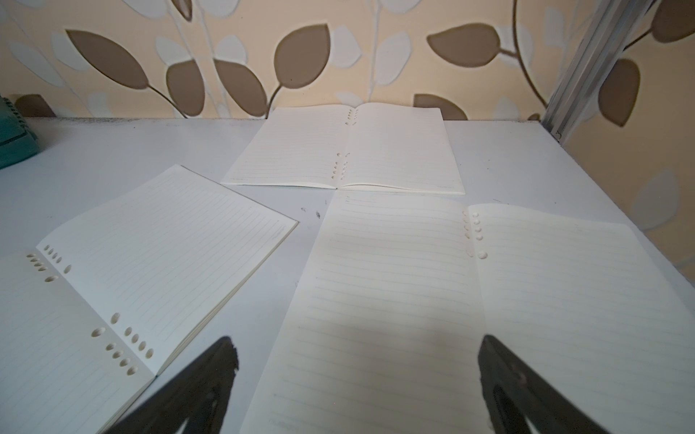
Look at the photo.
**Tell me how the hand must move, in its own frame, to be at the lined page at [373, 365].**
right: 1.5 cm, down: 7.2 cm and forward: 4.3 cm

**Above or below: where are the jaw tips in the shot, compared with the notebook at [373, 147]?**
below

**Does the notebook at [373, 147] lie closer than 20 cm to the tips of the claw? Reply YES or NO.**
NO

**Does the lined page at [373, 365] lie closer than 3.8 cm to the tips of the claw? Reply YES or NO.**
NO

